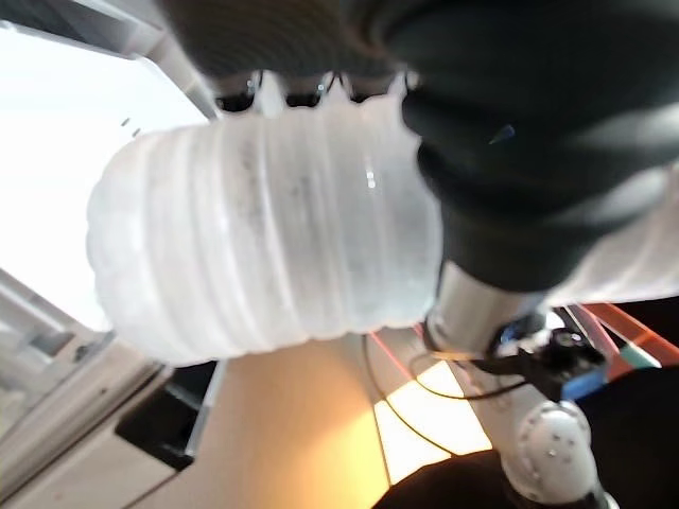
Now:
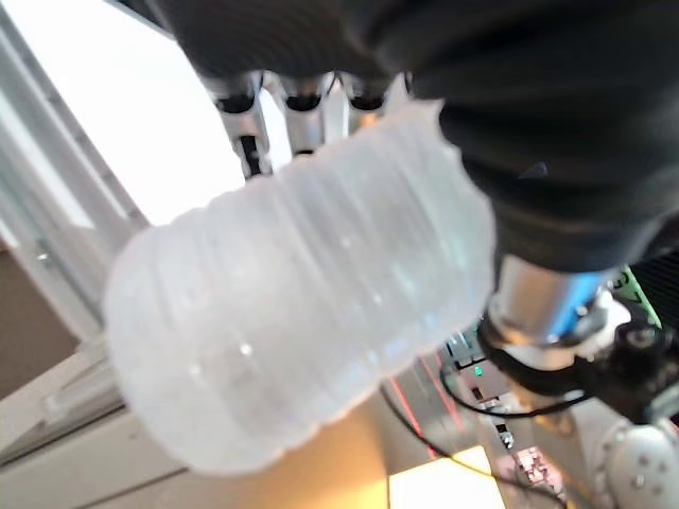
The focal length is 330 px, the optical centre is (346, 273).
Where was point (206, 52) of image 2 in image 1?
on the gripper
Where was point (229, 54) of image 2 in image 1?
on the gripper
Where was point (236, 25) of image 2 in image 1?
on the gripper
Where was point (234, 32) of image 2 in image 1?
on the gripper
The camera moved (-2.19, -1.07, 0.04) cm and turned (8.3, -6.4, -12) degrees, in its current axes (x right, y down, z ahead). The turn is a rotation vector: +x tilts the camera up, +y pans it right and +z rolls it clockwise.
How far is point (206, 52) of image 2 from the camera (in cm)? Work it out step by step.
In image 1: it moves with the camera, so can't triangulate
Estimated depth ≈ 7.5 cm
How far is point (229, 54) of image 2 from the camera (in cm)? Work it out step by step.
In image 1: it moves with the camera, so can't triangulate
Estimated depth ≈ 7.4 cm
